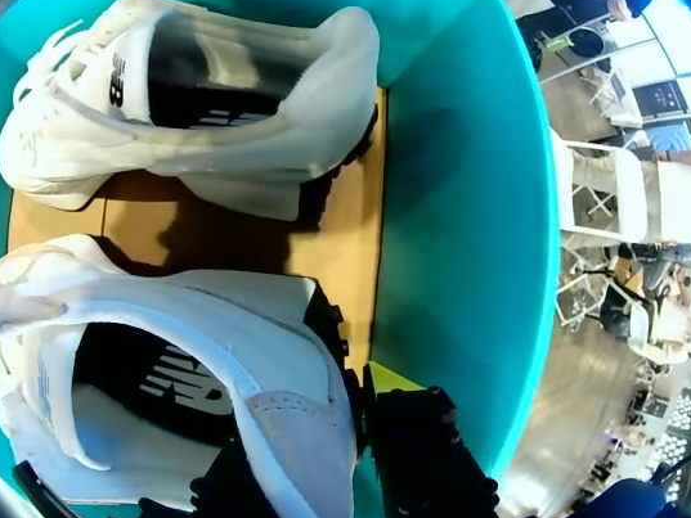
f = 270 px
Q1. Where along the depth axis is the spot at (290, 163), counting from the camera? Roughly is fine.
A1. 11 cm from the camera.

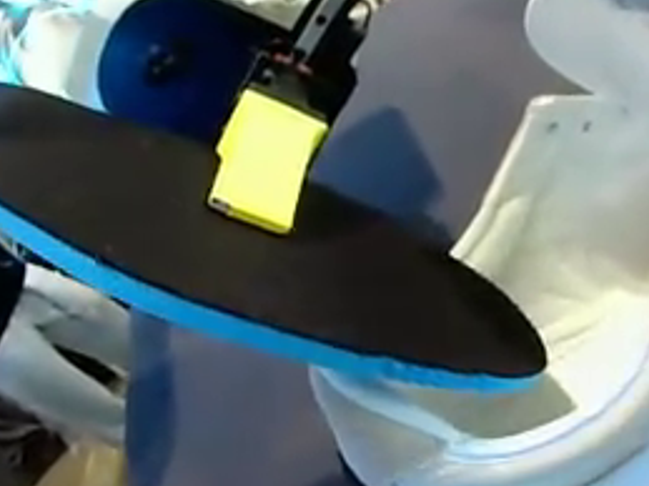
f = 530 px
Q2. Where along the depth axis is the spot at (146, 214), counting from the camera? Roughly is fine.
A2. 11 cm from the camera.

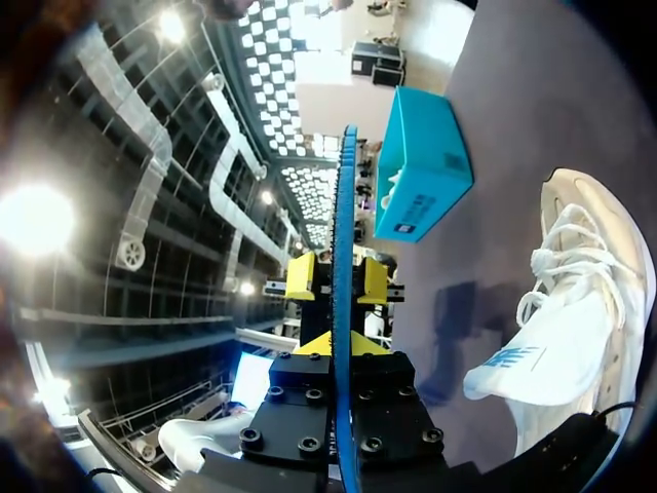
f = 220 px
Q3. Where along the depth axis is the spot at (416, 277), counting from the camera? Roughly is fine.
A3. 64 cm from the camera.

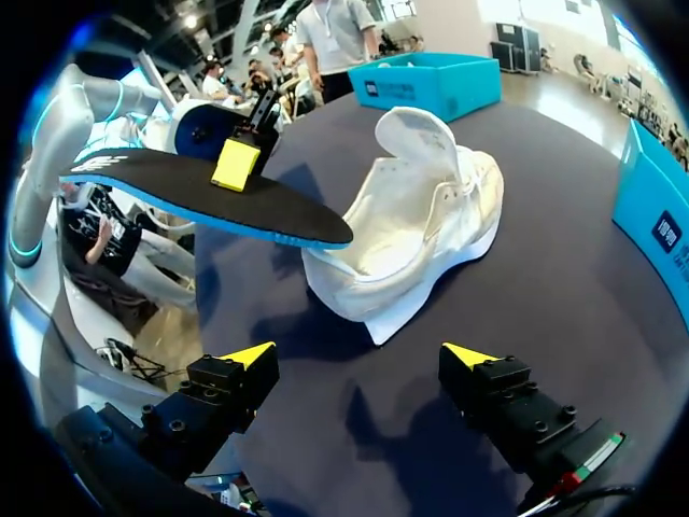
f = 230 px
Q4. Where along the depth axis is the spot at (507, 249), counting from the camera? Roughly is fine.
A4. 23 cm from the camera.

